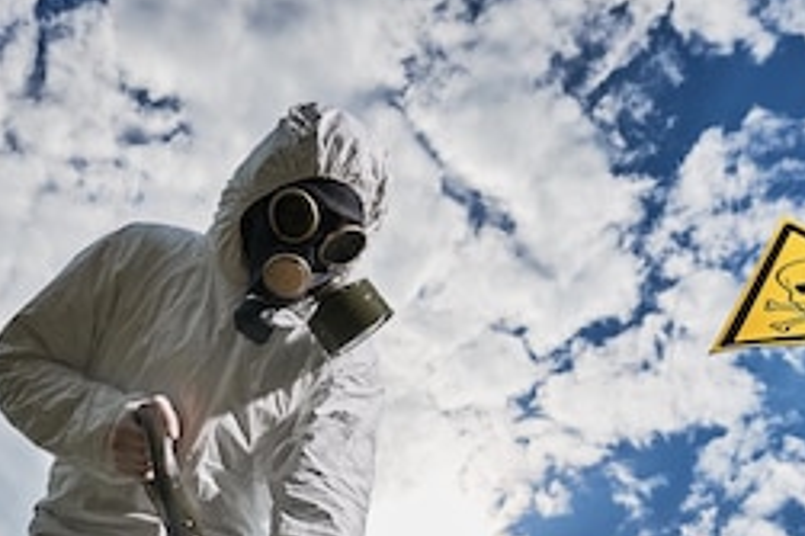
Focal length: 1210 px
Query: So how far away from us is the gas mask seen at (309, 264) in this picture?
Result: 200.2 centimetres.
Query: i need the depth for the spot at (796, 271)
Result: 280.9 centimetres.
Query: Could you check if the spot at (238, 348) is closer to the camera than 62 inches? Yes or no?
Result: No.
